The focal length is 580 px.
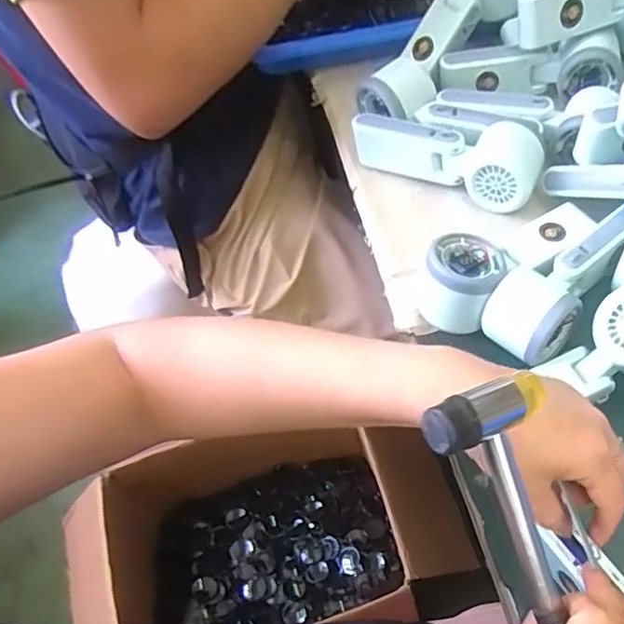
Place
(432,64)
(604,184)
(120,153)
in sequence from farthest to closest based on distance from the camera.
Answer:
(120,153), (432,64), (604,184)

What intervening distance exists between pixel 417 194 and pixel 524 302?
168 millimetres

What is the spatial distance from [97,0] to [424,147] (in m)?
0.252

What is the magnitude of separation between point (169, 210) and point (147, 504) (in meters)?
0.549

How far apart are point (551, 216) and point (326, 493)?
720 millimetres

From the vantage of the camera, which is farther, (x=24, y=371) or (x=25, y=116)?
(x=25, y=116)

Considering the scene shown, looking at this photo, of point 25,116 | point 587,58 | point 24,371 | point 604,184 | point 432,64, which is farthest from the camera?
point 25,116

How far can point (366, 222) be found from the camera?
55.6 centimetres

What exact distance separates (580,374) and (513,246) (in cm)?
12.7

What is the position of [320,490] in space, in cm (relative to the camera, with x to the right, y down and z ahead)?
(1.9, 32.6, 104.4)

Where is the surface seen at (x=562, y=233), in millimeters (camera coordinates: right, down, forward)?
(206, -64, 467)

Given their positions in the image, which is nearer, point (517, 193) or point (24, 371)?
point (24, 371)

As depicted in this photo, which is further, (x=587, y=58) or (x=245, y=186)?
(x=245, y=186)

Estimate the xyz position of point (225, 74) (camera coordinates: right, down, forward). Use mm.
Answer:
(-63, -198, 602)

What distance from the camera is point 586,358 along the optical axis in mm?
396

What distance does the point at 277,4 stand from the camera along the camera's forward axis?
0.590 m

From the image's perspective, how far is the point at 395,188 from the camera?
56.5 centimetres

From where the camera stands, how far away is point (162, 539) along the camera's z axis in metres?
1.037

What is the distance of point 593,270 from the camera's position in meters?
0.427

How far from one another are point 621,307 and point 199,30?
409 mm

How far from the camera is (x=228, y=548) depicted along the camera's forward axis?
3.176 feet

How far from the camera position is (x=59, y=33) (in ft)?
1.788

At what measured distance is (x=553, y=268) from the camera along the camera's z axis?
0.432 metres
